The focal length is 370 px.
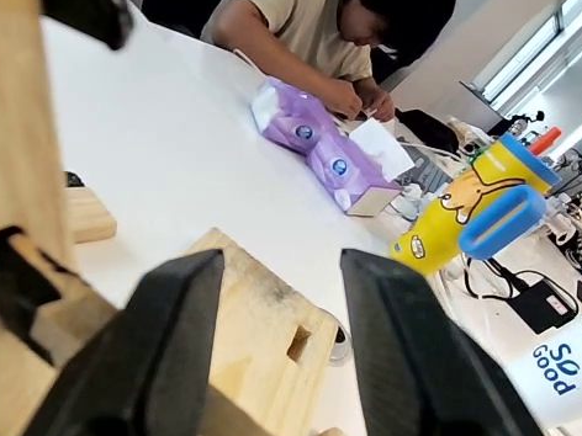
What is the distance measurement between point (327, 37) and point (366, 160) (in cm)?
53.3

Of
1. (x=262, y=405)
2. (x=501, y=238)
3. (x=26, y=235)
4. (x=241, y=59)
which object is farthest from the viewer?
(x=241, y=59)

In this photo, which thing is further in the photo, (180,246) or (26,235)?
(180,246)

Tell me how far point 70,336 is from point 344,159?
0.421 metres

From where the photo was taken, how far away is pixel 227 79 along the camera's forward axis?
512 mm

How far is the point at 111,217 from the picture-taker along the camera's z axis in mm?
210

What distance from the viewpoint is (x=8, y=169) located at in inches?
3.04

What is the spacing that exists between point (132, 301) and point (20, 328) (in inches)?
1.22

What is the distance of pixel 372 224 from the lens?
467 mm

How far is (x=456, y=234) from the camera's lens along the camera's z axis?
41.9cm

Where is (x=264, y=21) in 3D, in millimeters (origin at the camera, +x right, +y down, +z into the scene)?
(-57, -406, 813)

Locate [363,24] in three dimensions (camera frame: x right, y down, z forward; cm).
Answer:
(15.7, -42.7, 88.0)

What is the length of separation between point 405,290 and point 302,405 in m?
0.149

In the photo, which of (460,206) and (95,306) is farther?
(460,206)

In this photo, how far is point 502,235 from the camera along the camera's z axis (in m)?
0.395

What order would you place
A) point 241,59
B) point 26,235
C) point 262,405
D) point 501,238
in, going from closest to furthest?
point 26,235
point 262,405
point 501,238
point 241,59

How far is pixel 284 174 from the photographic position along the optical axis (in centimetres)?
42.2

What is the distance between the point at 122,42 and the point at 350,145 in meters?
0.442

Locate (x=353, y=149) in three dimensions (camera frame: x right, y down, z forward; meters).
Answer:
(0.081, -0.089, 0.506)

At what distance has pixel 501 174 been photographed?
405 millimetres

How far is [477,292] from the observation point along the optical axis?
1.663ft

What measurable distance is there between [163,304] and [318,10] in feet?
3.138

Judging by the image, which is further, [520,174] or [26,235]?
[520,174]
